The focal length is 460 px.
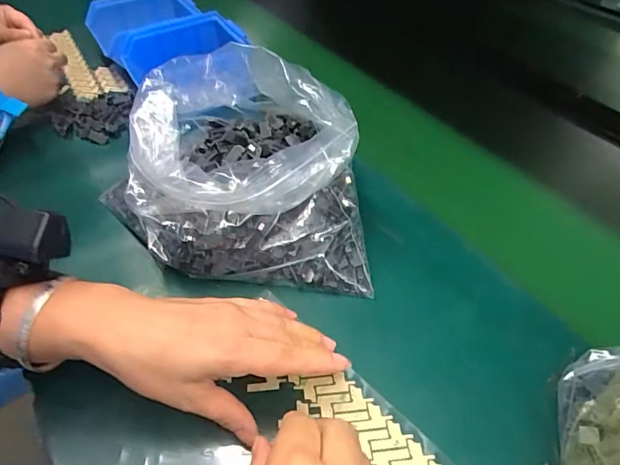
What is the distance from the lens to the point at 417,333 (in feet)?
1.15

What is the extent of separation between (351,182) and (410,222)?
0.217 ft

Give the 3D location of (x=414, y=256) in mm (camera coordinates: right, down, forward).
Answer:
(90, 21, 400)

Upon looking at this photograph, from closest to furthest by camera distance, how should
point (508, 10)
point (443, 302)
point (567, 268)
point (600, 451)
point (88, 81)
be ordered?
1. point (600, 451)
2. point (443, 302)
3. point (567, 268)
4. point (88, 81)
5. point (508, 10)

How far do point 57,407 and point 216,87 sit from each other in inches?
11.95

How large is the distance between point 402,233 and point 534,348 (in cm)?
14.2

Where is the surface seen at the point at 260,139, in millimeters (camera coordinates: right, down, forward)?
(-45, -84, 420)

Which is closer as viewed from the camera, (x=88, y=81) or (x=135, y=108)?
(x=135, y=108)

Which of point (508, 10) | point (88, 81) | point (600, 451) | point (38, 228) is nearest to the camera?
point (600, 451)

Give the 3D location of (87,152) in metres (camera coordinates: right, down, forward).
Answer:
(-0.244, -0.088, 0.508)

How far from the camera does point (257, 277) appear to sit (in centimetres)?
37.6

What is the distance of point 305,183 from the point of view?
0.34 m

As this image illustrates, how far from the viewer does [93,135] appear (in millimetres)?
522

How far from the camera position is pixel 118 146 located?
51.1 centimetres

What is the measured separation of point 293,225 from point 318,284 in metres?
0.05

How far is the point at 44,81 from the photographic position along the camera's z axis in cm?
50.9

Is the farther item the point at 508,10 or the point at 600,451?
the point at 508,10

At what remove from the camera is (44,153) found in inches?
19.83

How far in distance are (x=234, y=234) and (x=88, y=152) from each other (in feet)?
0.80

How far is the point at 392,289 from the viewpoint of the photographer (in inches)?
14.94

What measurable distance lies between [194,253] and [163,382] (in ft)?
0.40

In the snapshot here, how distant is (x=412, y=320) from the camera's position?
0.36 metres

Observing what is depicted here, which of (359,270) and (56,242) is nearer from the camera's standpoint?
(56,242)
